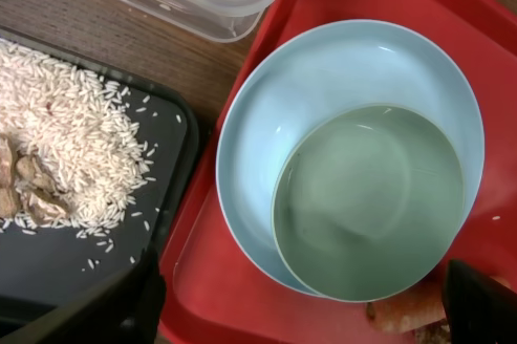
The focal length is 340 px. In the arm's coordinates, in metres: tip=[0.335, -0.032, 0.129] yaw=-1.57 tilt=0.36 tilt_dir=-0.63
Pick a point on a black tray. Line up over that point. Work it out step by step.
Black tray: at (26, 277)
Going straight down, the gripper lands at: (258, 173)
Error right in the image ~ -0.144 m
Error up in the image ~ -0.061 m
Image right, in the arm's axes = (cos(yaw), sin(yaw)) = (cos(-1.57), sin(-1.57)) = (0.001, -1.000)
Image up, in the arm's axes = (-sin(yaw), cos(yaw)) = (1.000, 0.001)
Move = error right * image right + error up * image up = -0.144 * (0.001, -1.000) + (-0.061) * (1.000, 0.001) = (-0.061, 0.144) m
New position = tip + move = (0.335, -0.032) + (-0.061, 0.144) = (0.274, 0.112) m
Distance to move = sqrt((-0.061)**2 + 0.144**2) = 0.156 m
Lined up before the move (within 0.02 m)? 0.156 >= 0.02, so no
